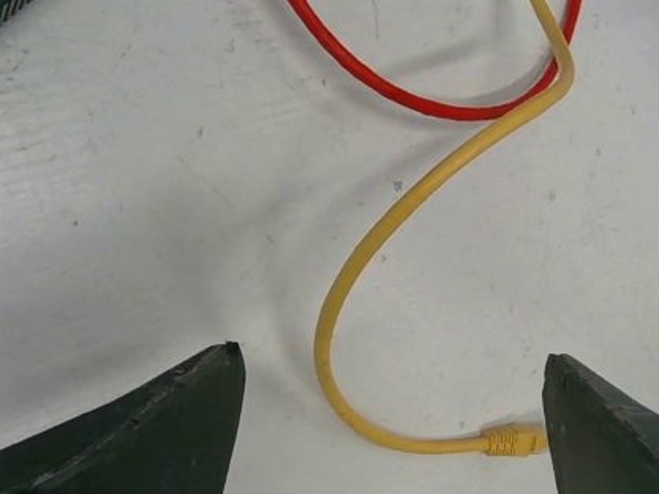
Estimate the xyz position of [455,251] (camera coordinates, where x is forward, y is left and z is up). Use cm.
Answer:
(30.6, -5.8, -0.2)

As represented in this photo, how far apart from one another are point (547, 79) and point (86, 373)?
246 millimetres

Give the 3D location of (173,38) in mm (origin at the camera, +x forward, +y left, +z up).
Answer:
(246, 52, 71)

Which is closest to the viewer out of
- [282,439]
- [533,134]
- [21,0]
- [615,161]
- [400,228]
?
[21,0]

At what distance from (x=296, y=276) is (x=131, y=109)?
0.08 m

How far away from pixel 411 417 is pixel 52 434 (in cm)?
21.6

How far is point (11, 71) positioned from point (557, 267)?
24.9cm

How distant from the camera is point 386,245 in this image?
288 millimetres

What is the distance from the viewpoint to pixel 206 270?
9.89 inches

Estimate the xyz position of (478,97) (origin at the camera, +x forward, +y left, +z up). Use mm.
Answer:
(312, -69, 69)

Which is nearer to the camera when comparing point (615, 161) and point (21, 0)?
point (21, 0)

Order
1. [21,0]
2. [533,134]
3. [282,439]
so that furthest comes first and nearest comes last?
[533,134]
[282,439]
[21,0]

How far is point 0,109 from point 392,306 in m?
0.16

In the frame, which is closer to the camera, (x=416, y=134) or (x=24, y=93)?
(x=24, y=93)

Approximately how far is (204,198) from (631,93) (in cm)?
24.8

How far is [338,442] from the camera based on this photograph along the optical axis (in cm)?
27.8

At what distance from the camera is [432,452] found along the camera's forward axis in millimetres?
298

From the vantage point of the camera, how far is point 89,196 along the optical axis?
23.3cm

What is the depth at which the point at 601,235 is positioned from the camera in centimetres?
35.5

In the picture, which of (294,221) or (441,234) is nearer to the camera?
(294,221)

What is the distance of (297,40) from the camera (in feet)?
0.88

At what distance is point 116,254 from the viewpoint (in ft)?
0.78

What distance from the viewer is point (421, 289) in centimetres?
29.7
